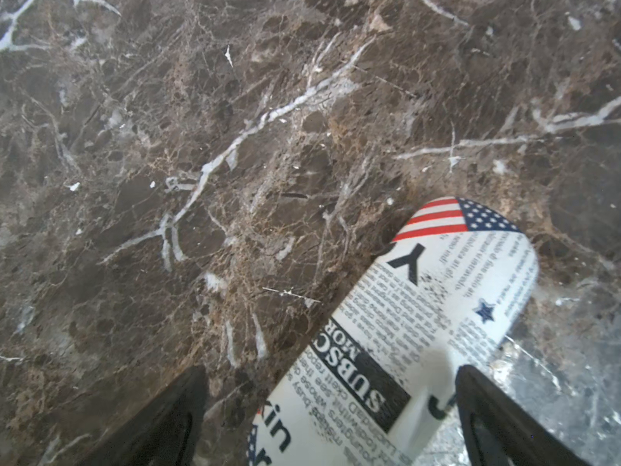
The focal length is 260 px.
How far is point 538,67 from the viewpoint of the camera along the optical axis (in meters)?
0.157

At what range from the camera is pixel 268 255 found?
0.159 meters

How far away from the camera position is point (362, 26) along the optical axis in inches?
7.21

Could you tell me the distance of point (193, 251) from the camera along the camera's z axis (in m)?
0.167

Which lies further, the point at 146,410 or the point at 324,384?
the point at 324,384

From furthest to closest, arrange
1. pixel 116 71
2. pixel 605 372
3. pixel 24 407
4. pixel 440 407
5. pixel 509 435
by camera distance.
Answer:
pixel 116 71
pixel 24 407
pixel 605 372
pixel 440 407
pixel 509 435

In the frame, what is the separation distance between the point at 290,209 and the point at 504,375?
0.469 feet

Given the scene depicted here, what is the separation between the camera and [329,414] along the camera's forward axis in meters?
0.105

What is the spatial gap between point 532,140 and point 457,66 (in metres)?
0.066

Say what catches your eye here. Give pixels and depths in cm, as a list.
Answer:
- eyeglass case (424, 323): 10.7 cm
- brown marble table (162, 162): 18.4 cm

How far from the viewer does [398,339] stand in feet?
0.353

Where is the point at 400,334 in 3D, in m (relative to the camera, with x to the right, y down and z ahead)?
(0.038, 0.040, 0.108)

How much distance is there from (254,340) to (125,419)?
0.081m

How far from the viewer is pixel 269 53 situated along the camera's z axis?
0.625ft

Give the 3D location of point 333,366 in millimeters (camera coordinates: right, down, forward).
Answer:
(10, 53, 110)

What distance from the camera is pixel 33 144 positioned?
204mm

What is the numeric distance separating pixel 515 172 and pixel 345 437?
0.524 ft

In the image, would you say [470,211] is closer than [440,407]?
No
